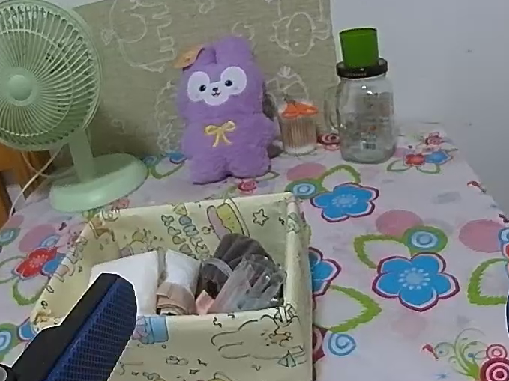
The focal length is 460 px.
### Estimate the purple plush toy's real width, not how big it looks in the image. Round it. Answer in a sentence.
The purple plush toy is roughly 12 cm across.

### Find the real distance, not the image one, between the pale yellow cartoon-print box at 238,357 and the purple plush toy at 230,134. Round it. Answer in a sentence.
In the real scene, the pale yellow cartoon-print box at 238,357 and the purple plush toy at 230,134 are separated by 40 cm, point to point.

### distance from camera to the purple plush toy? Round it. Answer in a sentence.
Relative to the camera, the purple plush toy sits at a depth of 64 cm.

